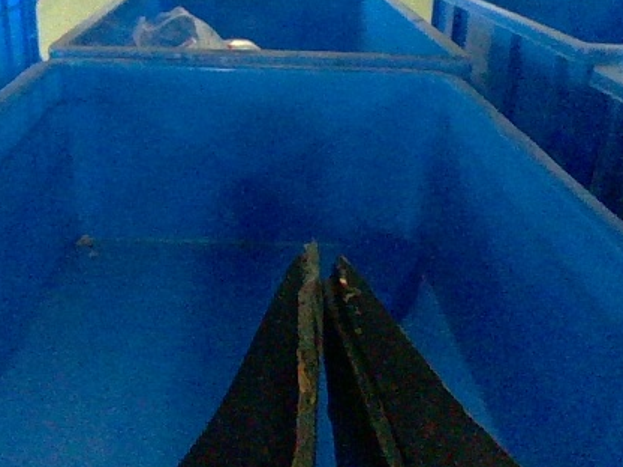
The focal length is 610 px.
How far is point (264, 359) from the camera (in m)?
0.073
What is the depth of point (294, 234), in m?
0.508
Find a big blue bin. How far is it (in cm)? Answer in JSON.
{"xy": [361, 17], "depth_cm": 90.2}
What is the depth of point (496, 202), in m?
0.351
